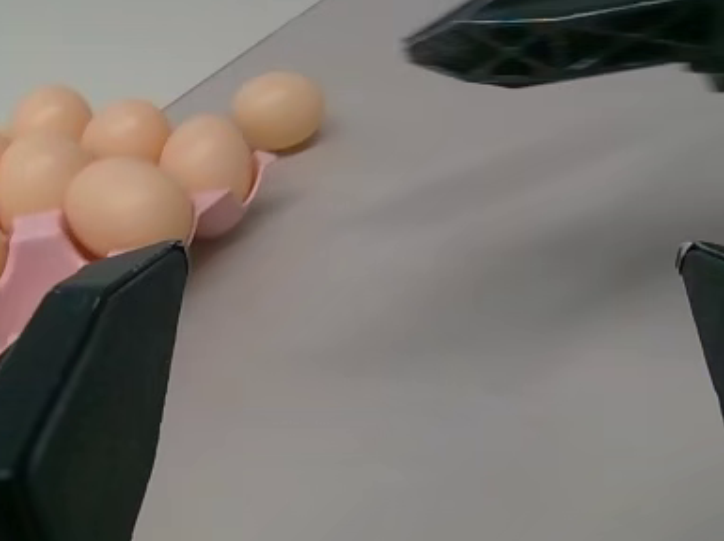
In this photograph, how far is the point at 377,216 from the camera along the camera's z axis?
0.33m

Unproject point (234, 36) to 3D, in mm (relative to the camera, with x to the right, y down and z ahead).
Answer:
(-91, -167, 519)

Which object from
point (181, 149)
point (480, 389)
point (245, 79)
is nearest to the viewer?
point (480, 389)

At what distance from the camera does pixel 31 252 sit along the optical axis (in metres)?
0.26

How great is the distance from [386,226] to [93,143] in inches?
5.18

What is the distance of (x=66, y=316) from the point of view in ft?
0.24

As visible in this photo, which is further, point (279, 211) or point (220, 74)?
point (220, 74)

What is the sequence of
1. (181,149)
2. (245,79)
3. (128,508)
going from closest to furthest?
1. (128,508)
2. (181,149)
3. (245,79)

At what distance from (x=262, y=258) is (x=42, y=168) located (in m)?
0.09

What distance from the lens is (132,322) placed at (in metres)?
0.08

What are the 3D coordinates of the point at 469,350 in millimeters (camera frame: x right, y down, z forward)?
(37, 27, 259)

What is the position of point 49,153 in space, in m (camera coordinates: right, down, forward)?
(-0.124, -0.047, 0.293)

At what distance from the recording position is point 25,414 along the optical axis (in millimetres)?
63

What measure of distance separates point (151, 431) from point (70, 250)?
20.0 cm

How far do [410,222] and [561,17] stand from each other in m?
0.16

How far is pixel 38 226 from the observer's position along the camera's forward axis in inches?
10.59

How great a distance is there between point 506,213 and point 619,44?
0.15 m

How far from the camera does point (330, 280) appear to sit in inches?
11.66

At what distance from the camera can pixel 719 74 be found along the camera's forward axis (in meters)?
0.18

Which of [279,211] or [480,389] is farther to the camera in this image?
[279,211]

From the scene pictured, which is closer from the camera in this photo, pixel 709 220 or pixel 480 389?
pixel 480 389

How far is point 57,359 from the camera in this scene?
0.224ft

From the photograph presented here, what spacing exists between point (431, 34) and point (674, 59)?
59mm
